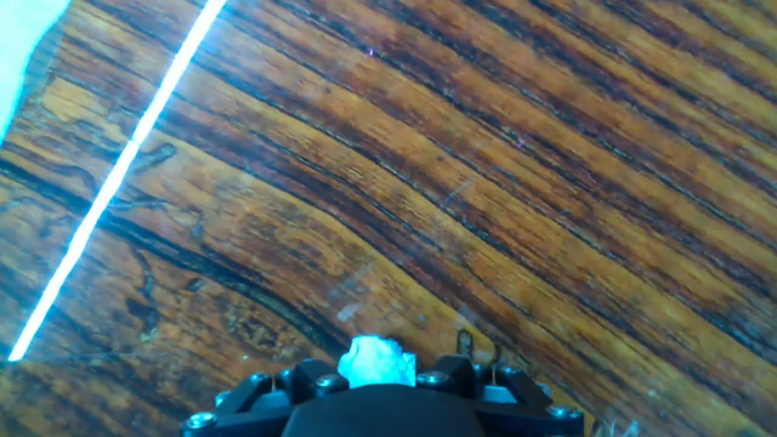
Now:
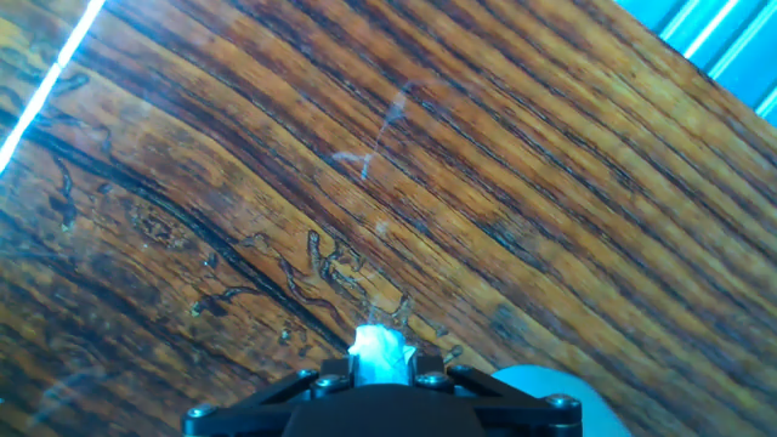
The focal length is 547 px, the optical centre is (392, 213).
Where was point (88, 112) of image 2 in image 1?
[174, 190]
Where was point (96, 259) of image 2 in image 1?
[183, 375]
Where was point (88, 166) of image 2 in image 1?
[174, 259]
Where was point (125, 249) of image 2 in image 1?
[219, 362]
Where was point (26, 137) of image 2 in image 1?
[99, 226]
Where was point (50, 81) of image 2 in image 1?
[129, 156]
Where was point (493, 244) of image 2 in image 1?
[729, 342]
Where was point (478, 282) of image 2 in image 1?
[709, 398]
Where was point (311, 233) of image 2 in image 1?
[461, 334]
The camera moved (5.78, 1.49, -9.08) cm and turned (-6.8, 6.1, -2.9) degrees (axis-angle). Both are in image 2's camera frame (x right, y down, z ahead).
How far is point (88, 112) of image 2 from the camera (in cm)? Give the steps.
In image 1: (174, 190)
Lens distortion: small
With the camera's turn undone = (174, 190) rotated by (6.8, -6.1, 2.9) degrees = (103, 108)
Disparity in x = 103 - 88 = 15 px
Pixels from centre = 103 - 392 = -289 px
Depth = (focal length × move right - pixels from centre × move ahead) / disparity = (547 × 5.78 - (-289) × (-9.08)) / 15 = (3161.66 - 2624.12) / 15 = 537.54 / 15 = 35.8 cm
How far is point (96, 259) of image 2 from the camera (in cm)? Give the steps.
In image 1: (183, 375)
Lens distortion: small
With the camera's turn undone = (183, 375) rotated by (6.8, -6.1, 2.9) degrees = (113, 300)
Disparity in y = 300 - 259 = 41 px
Pixels from centre = 300 - 213 = 87 px
Depth = (focal length × move down - pixels from centre × move ahead) / disparity = (547 × 1.49 - 87 × (-9.08)) / 41 = (815.03 - (-789.96)) / 41 = 1604.99 / 41 = 39.1 cm
